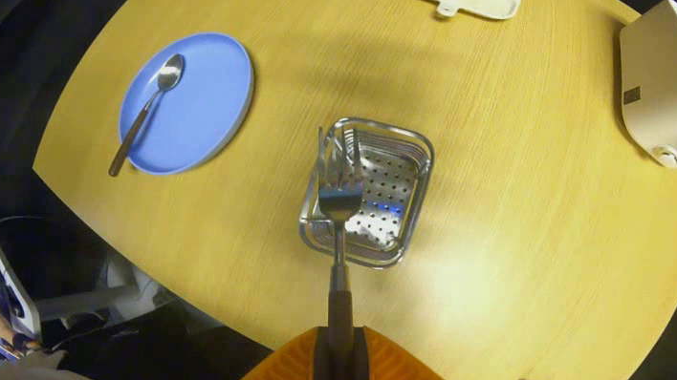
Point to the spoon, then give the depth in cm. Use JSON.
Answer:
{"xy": [145, 114], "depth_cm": 33.8}

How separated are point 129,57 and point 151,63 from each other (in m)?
0.13

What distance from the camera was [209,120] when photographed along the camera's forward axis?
34.3 cm

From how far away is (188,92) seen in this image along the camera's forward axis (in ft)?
1.17

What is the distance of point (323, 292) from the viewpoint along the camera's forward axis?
29.9 cm

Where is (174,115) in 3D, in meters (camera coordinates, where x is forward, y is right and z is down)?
(0.356, -0.211, -0.114)

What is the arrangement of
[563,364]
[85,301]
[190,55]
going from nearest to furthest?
[563,364] → [190,55] → [85,301]

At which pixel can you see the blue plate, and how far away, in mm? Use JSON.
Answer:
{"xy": [203, 97], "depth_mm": 351}

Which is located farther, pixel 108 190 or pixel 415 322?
pixel 108 190

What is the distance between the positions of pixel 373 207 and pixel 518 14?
344 mm

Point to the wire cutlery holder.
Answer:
(367, 190)

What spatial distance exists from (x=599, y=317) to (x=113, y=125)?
721 millimetres

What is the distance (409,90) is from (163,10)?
0.48 m

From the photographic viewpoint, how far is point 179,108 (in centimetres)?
35.6

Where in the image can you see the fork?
(339, 237)

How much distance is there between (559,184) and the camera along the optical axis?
0.27 metres

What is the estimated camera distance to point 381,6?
13.01 inches

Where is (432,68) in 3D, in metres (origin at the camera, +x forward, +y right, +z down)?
(0.306, 0.100, -0.153)

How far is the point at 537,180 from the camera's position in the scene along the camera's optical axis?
270 millimetres

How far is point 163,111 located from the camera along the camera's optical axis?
1.183ft

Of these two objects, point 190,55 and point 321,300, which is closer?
point 321,300
